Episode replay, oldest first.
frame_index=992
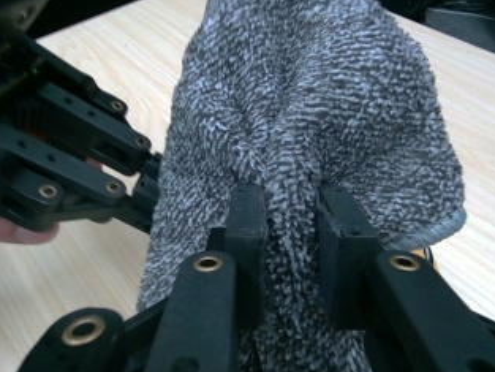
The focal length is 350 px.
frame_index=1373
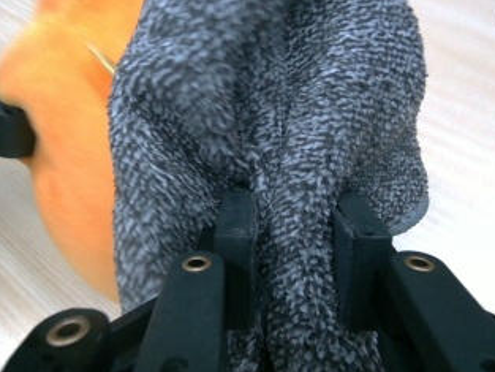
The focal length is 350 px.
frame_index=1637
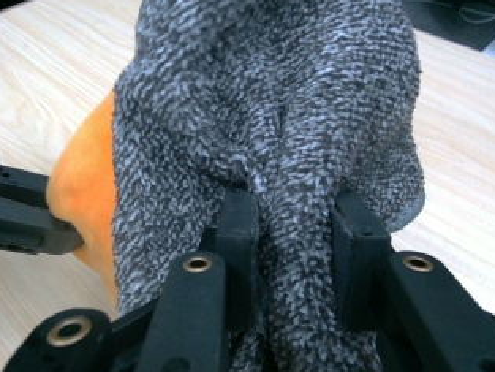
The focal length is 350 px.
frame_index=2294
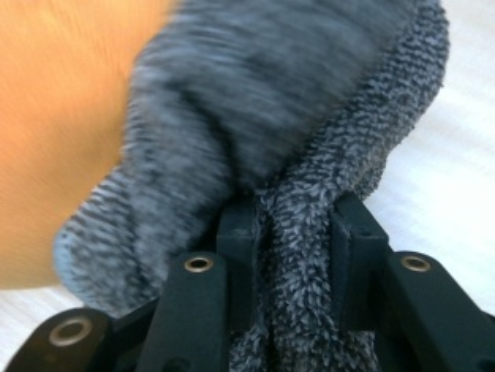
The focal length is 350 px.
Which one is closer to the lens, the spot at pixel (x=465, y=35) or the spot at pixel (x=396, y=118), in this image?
the spot at pixel (x=396, y=118)
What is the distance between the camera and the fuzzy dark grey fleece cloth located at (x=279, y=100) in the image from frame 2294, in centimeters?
8.0 centimeters
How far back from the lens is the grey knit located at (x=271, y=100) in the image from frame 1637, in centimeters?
9.4 centimeters
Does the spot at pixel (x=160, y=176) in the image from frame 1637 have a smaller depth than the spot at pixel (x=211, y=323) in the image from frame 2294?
no
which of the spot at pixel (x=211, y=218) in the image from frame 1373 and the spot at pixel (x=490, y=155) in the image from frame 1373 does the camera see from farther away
the spot at pixel (x=490, y=155) in the image from frame 1373
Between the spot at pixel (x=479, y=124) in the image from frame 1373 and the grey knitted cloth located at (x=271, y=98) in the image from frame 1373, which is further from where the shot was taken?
the spot at pixel (x=479, y=124) in the image from frame 1373
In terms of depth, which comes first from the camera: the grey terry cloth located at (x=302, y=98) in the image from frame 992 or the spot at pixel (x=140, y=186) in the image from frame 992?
the grey terry cloth located at (x=302, y=98) in the image from frame 992
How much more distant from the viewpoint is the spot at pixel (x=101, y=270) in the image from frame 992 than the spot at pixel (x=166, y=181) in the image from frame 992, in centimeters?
12.2 centimeters
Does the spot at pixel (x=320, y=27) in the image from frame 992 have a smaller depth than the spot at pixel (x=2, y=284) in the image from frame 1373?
yes
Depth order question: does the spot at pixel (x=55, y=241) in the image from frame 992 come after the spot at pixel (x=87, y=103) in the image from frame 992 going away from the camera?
yes
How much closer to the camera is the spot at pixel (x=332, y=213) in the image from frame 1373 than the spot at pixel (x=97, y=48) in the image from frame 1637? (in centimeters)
28.3 centimeters
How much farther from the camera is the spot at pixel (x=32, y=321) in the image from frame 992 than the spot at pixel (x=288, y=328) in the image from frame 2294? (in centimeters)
14.0 centimeters
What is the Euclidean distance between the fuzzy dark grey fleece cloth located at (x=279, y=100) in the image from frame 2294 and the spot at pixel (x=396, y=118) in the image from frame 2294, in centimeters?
2.9 centimeters
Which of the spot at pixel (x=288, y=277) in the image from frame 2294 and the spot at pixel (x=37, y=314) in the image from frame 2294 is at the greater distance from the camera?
the spot at pixel (x=37, y=314) in the image from frame 2294
